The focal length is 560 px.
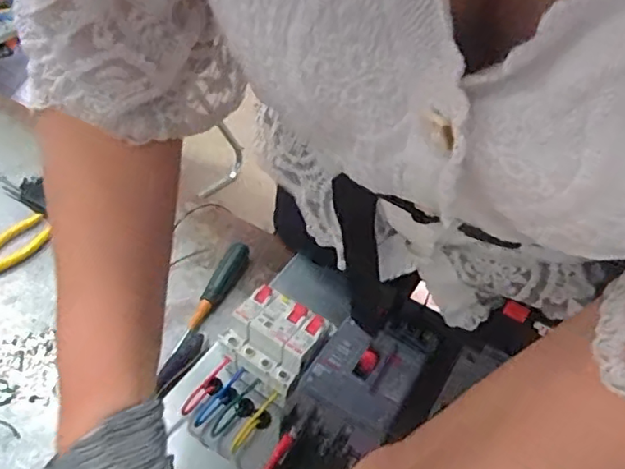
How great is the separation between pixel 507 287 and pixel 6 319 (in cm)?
47.4

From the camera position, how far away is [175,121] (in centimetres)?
29.9

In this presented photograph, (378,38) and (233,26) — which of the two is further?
(233,26)

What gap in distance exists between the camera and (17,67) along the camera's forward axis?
3.485 ft

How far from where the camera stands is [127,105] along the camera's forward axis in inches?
10.55

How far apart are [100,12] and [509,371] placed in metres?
0.249

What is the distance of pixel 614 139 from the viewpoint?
0.159 metres

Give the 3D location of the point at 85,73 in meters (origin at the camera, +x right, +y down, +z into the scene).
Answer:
(-0.103, -0.073, 0.243)

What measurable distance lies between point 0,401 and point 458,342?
40.8 cm

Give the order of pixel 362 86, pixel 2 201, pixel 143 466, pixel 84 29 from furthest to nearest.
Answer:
1. pixel 2 201
2. pixel 143 466
3. pixel 84 29
4. pixel 362 86

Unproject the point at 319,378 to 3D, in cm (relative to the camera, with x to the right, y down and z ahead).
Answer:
(0.3, 11.4, 45.0)

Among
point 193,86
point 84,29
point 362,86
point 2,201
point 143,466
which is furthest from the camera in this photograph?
point 2,201

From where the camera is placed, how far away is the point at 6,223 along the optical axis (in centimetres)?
64.0

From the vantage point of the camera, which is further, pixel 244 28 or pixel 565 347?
pixel 565 347

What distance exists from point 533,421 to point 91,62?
0.810 ft

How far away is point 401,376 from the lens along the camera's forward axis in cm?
44.7

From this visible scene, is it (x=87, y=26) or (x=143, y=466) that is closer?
(x=87, y=26)

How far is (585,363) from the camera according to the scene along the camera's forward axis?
264 millimetres

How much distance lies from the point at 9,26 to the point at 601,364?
3.993 ft

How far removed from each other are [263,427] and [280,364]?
55 mm

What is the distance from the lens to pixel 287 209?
0.651 meters

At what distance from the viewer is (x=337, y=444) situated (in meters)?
0.427

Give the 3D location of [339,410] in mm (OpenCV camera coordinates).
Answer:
(19, 135, 437)
